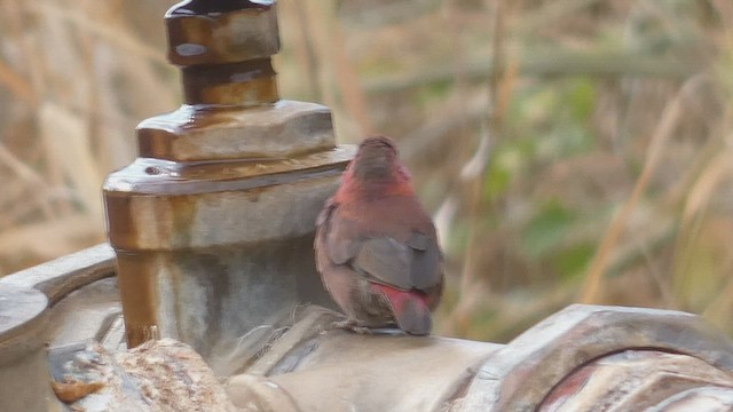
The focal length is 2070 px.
the small bird real width: 2 inches
the hexagonal nut at <236, 133> length: 3 inches
